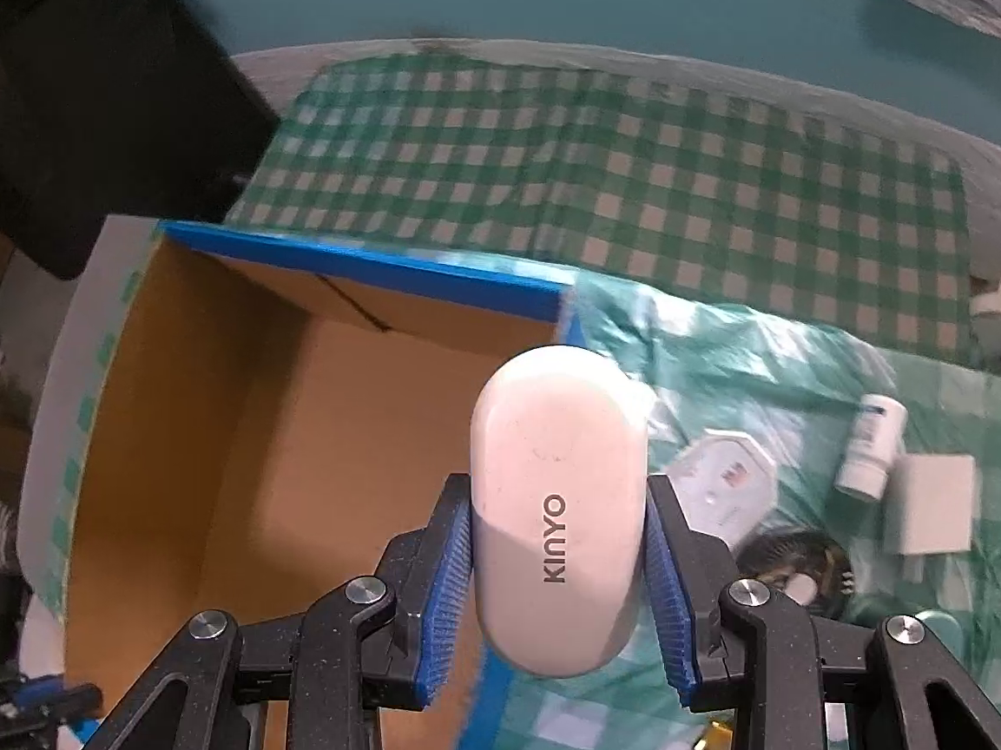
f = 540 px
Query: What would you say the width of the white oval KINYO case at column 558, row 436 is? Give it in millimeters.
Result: ~34 mm
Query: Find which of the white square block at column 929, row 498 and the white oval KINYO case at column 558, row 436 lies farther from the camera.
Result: The white square block
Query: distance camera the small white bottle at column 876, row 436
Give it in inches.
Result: ~8.9 in
